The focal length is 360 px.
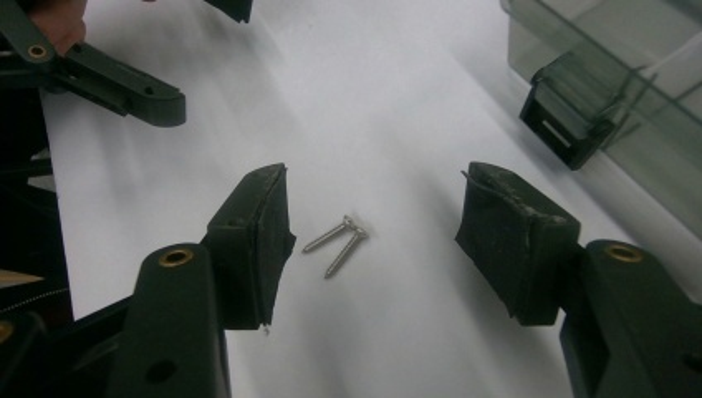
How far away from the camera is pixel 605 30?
0.13 m

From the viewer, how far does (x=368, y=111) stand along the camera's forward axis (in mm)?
157

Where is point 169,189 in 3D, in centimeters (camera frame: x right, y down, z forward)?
(-9.4, -0.4, 18.7)

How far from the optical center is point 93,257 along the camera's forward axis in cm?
19.2

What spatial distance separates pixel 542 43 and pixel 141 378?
0.402 ft

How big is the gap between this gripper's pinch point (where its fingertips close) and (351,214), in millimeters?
34

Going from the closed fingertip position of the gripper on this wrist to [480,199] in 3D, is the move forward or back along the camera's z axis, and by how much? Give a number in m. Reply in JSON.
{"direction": "back", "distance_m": 0.018}

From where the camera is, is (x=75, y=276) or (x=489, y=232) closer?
(x=489, y=232)

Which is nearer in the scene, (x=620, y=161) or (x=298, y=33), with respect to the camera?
(x=620, y=161)

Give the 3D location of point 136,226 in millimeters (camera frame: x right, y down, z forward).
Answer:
(-112, 15, 188)

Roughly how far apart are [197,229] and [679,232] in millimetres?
183

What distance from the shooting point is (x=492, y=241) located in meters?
0.09

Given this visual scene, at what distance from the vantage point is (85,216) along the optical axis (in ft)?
0.67

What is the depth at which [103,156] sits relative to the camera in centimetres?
21.6

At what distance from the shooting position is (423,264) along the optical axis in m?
0.13

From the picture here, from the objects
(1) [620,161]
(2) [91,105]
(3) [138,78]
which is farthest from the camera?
(2) [91,105]

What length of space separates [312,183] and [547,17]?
0.333 feet

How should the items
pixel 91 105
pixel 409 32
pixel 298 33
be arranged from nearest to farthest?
1. pixel 409 32
2. pixel 298 33
3. pixel 91 105

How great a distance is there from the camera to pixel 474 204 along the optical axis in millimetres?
98

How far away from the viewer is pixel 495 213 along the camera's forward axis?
8.7 centimetres

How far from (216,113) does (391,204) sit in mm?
113

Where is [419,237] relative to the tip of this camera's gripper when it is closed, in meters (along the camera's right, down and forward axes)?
(0.017, 0.008, 0.020)

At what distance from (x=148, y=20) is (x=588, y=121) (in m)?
0.27

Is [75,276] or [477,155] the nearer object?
[477,155]

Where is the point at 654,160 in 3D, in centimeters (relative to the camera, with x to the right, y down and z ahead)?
(8.2, -1.0, 9.6)

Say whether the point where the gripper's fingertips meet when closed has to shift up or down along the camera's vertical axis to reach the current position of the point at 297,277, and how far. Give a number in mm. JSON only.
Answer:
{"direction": "down", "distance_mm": 25}
